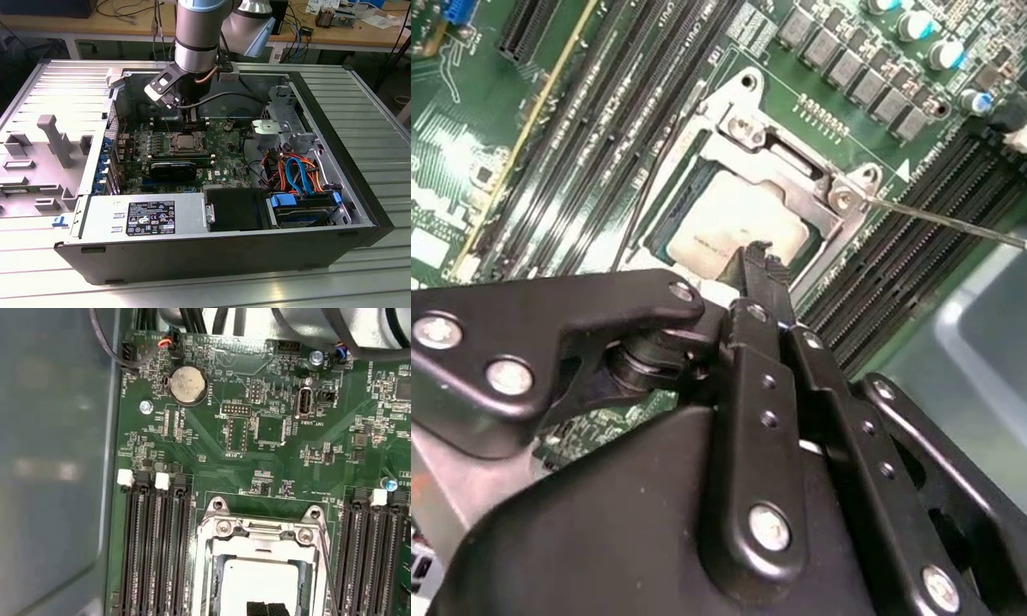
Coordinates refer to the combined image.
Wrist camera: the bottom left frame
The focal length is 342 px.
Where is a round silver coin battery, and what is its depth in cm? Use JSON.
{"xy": [187, 385], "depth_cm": 18.9}
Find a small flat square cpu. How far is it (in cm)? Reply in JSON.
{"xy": [258, 583], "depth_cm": 19.0}
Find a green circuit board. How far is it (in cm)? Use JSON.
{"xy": [248, 432], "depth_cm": 19.5}
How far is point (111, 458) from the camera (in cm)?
19.6
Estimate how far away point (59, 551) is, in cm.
15.4
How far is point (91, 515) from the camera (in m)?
0.182
